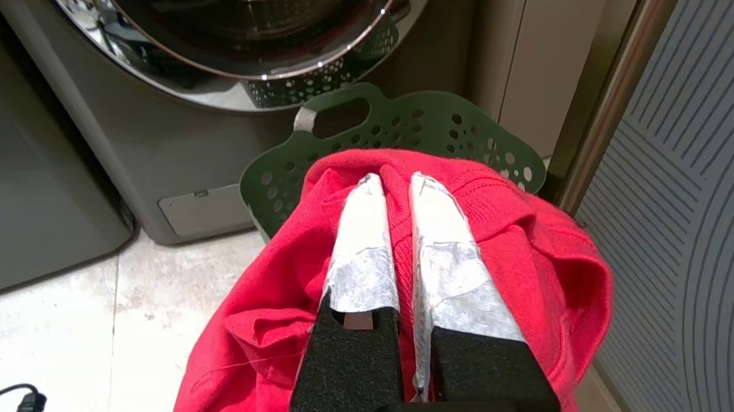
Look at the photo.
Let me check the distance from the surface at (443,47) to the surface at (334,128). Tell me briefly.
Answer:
Somewhere around 245 mm.
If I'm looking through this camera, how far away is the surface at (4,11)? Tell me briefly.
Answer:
I'd say 550 mm.
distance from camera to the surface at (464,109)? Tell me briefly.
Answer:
Around 713 mm.
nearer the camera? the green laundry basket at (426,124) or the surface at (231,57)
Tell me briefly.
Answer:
The surface at (231,57) is closer.
